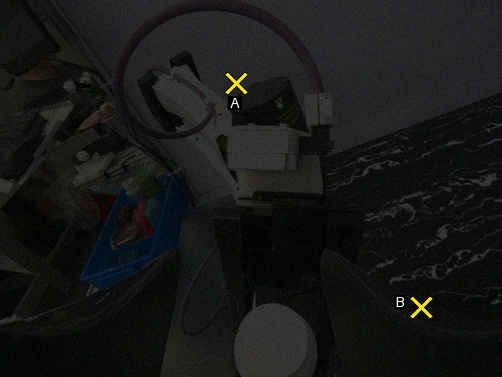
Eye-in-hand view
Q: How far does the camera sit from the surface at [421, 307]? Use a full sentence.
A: The distance between the lens and the surface at [421, 307] is 75 millimetres.
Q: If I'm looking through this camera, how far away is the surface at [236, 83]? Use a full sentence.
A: The depth at the surface at [236, 83] is 705 millimetres.
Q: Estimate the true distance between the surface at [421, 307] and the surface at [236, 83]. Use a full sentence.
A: The surface at [421, 307] and the surface at [236, 83] are 693 millimetres apart.
